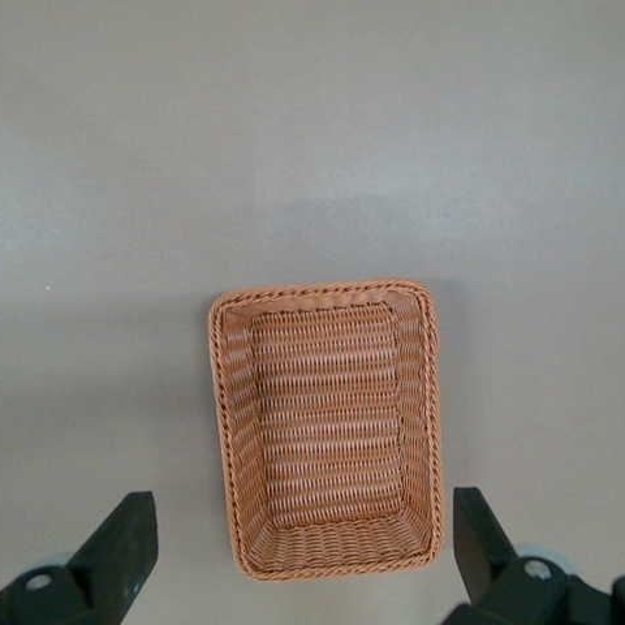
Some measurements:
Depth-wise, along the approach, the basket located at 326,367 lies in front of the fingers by 43.7 centimetres.
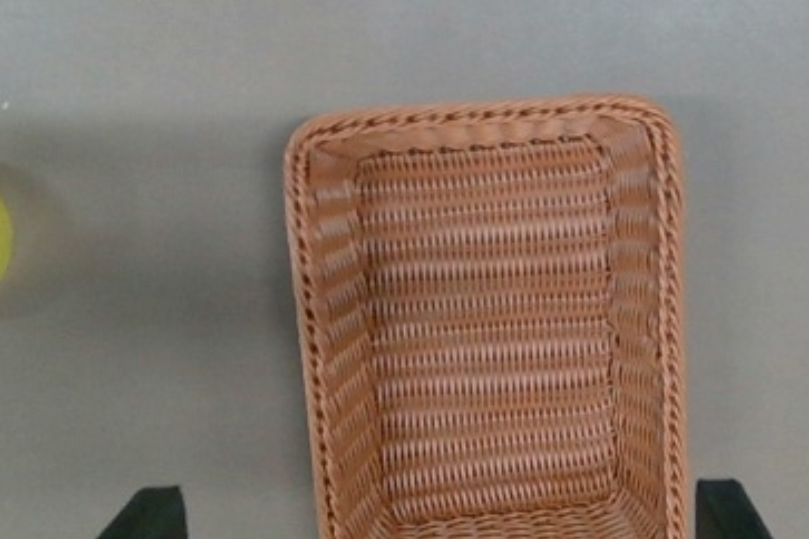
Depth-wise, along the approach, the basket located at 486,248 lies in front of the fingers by 43.2 centimetres.
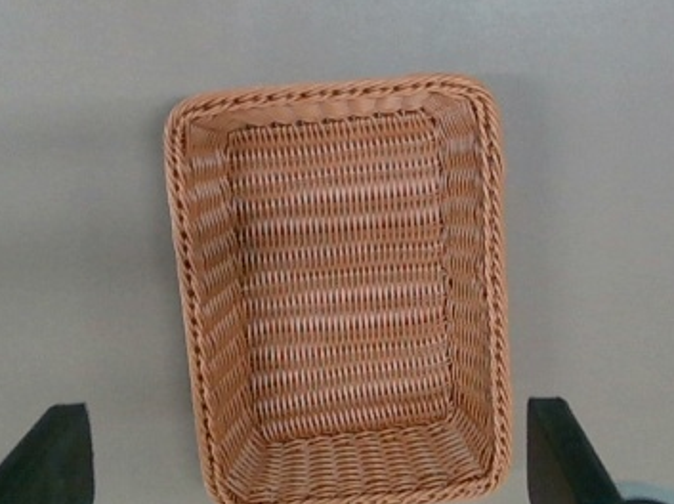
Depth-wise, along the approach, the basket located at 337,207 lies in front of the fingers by 43.6 centimetres.
